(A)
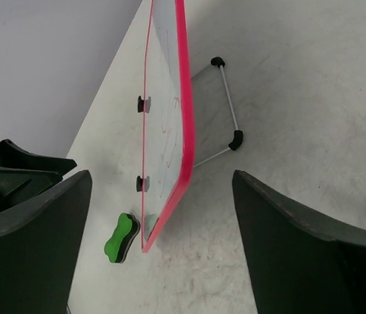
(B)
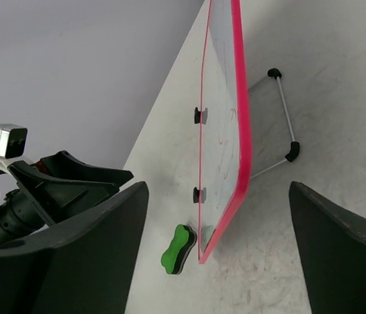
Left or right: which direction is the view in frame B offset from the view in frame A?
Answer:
left
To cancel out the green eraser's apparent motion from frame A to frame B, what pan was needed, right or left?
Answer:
right
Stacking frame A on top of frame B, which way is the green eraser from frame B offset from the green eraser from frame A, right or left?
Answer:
right
